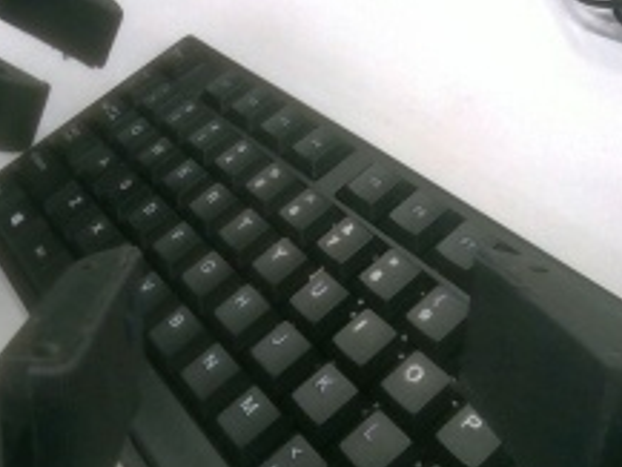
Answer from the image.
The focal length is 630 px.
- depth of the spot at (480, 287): 4 inches
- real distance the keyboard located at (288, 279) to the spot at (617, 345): 5 inches
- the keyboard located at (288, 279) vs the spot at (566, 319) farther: The keyboard located at (288, 279)
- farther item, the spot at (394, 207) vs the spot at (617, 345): The spot at (394, 207)
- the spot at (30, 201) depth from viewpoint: 9 inches
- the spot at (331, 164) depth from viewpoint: 9 inches
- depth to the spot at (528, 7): 11 inches
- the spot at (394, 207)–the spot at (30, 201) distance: 6 inches
